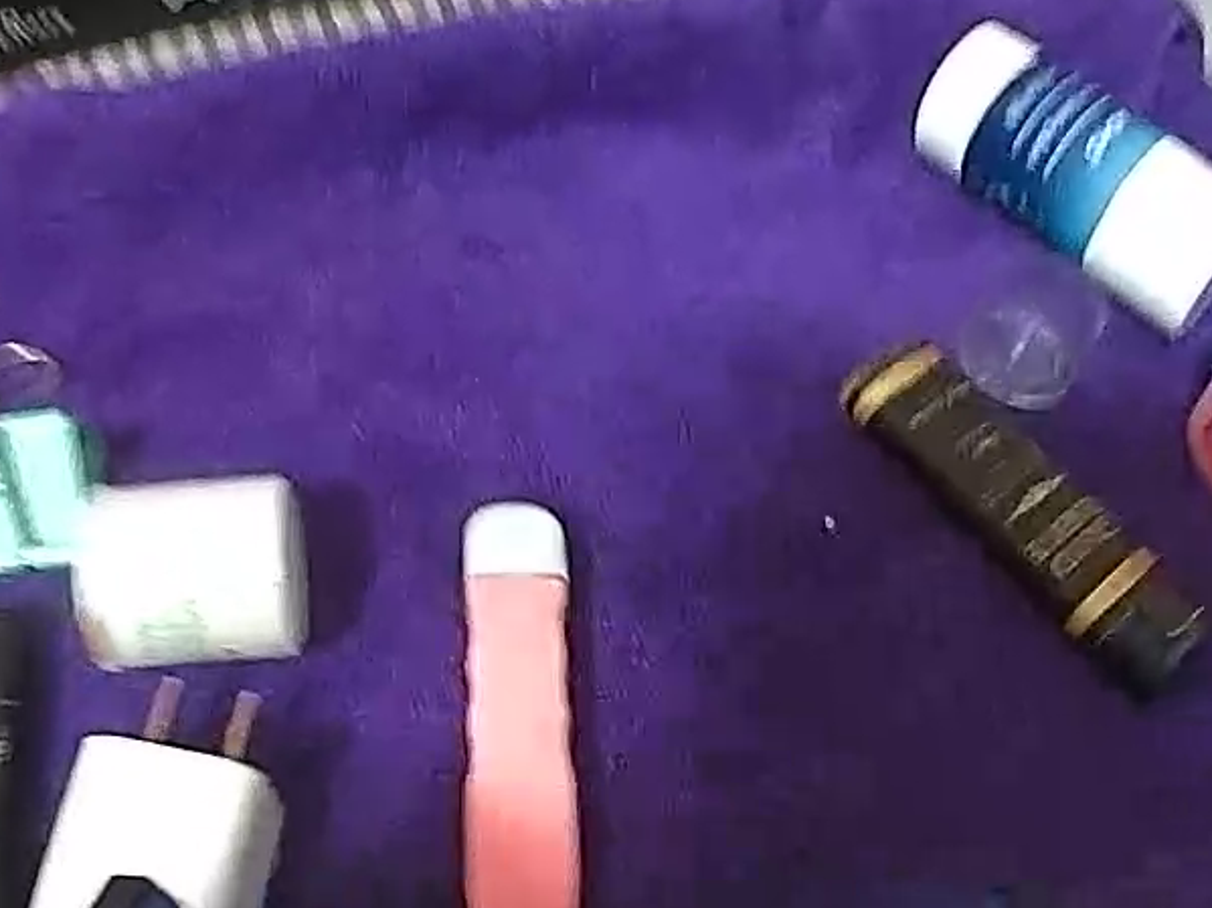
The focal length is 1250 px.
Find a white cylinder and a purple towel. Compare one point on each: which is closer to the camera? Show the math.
White cylinder: at (197, 565), depth ~ 17.8 cm
Purple towel: at (591, 255), depth ~ 24.9 cm
Depths: 17.8 < 24.9
Closer: white cylinder
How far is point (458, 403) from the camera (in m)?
0.227
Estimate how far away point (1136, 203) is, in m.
0.227
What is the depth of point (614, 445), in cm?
22.4
